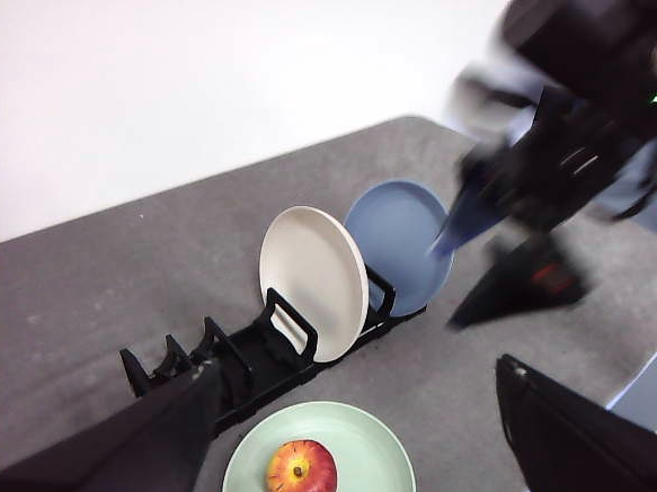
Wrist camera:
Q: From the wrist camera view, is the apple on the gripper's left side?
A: yes
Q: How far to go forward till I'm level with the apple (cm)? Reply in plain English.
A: The apple: 28.4 centimeters.
